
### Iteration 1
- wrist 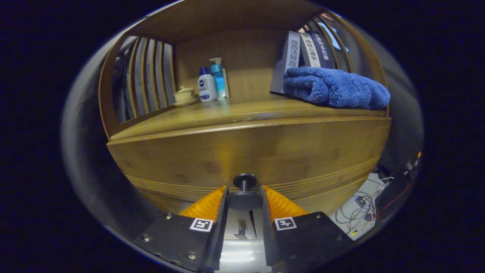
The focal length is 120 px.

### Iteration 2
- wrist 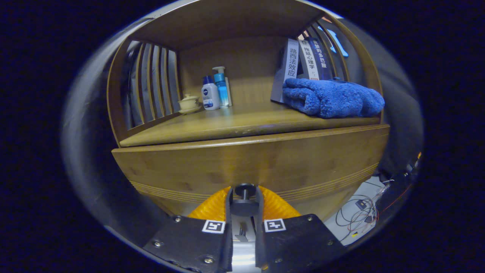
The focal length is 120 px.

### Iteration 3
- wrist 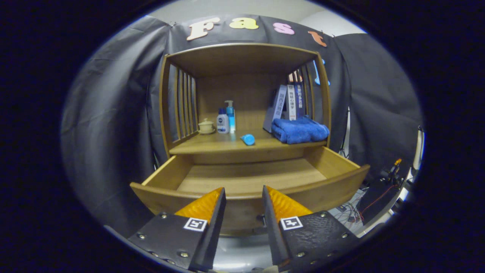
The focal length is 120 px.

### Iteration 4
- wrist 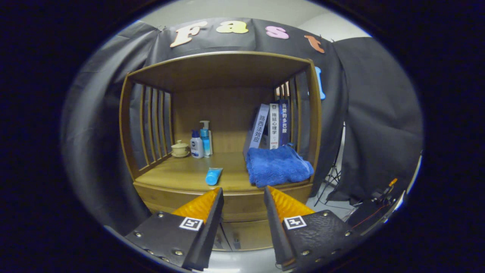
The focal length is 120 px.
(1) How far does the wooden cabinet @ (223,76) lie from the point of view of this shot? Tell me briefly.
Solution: Maybe 39.5 centimetres.
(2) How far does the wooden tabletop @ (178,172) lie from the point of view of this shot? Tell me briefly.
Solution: Estimated at 36.4 centimetres.
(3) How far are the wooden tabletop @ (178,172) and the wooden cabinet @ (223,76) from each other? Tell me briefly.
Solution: About 42.3 centimetres, straight-line.
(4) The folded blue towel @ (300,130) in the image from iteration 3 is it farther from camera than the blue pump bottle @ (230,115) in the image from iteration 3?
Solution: No.
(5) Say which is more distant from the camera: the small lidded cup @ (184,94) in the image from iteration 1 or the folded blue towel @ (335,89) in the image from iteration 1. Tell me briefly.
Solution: The small lidded cup is the more distant one.
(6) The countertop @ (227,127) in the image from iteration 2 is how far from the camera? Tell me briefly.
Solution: 14.2 centimetres from the camera.
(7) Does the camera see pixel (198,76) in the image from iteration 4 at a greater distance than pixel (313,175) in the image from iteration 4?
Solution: Yes.
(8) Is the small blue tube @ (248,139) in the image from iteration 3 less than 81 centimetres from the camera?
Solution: Yes.
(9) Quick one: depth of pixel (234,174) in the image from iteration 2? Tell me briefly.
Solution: Estimated at 13.9 centimetres.
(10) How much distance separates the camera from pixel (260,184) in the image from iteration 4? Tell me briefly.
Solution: Its depth is about 26.9 centimetres.
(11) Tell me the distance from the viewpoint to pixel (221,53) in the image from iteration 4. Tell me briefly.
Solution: Pixel (221,53) in the image from iteration 4 sits about 22.9 centimetres away.
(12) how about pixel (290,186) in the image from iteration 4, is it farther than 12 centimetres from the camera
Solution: Yes.
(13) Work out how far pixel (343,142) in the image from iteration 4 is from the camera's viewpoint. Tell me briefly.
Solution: Depth: 84.3 centimetres.
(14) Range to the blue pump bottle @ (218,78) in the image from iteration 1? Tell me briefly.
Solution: The blue pump bottle @ (218,78) in the image from iteration 1 sits about 33.8 centimetres away.
